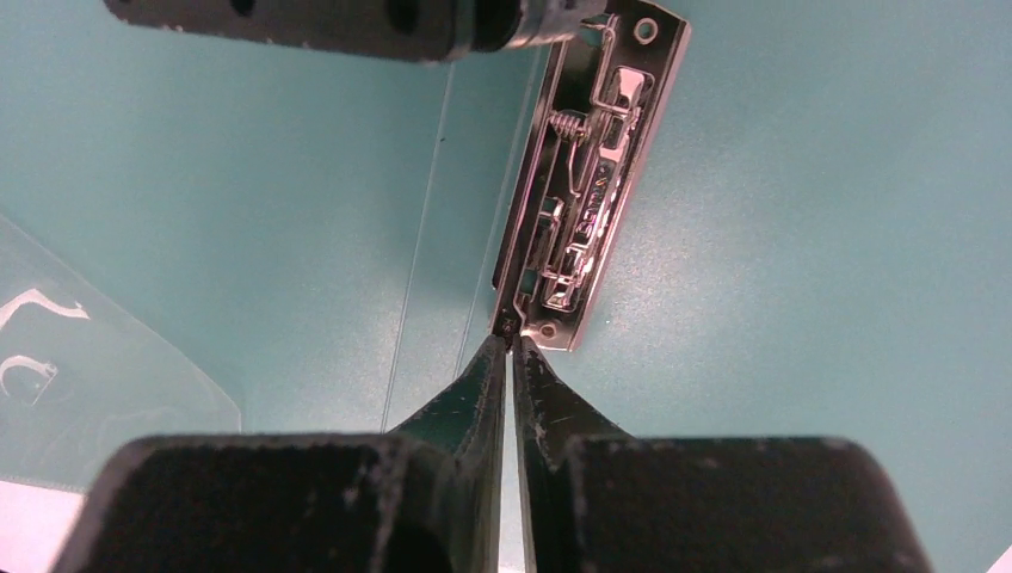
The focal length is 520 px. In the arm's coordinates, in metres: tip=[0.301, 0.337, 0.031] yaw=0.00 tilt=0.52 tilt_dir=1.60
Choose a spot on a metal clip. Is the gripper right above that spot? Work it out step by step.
Metal clip: at (609, 74)
Where the gripper would land: (509, 326)
Offset right in the image ≈ 0.025 m
Offset up in the image ≈ 0.074 m
Image right, in the arm's axes = (cos(yaw), sin(yaw)) = (cos(0.00), sin(0.00)) = (1.000, 0.000)
Image up, in the arm's axes = (-sin(yaw), cos(yaw)) = (0.000, 1.000)
Move = offset right × image right + offset up × image up = 0.025 × (1.000, 0.000) + 0.074 × (0.000, 1.000) = (0.025, 0.074) m
Goal = tip + move = (0.301, 0.337) + (0.025, 0.074) = (0.326, 0.411) m
Length of the move = √(0.025² + 0.074²) = 0.078 m
Lined up (within 0.02 m)? 0.078 ≥ 0.02, so no
